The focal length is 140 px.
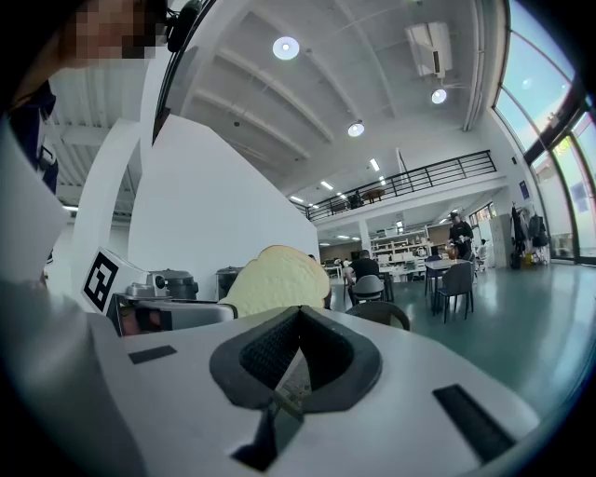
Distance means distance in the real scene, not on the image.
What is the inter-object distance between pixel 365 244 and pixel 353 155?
12.602ft

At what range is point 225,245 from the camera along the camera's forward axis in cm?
189.1

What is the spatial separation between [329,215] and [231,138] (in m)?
5.091

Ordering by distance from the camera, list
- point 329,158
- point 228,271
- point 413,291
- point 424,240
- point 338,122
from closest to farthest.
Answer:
point 228,271, point 413,291, point 424,240, point 338,122, point 329,158

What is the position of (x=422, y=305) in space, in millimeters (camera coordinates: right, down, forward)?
(2214, 1229, 1925)

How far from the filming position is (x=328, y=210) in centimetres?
592.5

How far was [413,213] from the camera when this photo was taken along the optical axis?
172.25 inches

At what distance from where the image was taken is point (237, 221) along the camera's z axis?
84.05 inches

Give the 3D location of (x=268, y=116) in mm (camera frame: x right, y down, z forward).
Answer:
(-1130, -4342, 4104)

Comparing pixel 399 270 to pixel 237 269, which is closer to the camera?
pixel 237 269

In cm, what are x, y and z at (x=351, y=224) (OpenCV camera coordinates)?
(204.9, -49.0, 540.1)

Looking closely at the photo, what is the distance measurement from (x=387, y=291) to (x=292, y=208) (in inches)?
108.72

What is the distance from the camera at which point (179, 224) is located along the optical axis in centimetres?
143.7

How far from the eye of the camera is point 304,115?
4165 mm

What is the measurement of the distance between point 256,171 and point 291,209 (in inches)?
46.18

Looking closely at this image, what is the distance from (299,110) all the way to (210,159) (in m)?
4.006

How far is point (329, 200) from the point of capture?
582.8 cm

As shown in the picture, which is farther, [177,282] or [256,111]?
[256,111]

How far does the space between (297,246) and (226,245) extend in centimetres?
161.7

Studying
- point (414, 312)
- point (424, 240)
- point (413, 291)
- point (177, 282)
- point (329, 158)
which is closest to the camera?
point (177, 282)

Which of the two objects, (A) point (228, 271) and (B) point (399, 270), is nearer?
(A) point (228, 271)

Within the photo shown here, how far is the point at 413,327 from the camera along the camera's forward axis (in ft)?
4.532

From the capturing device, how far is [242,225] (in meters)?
2.184
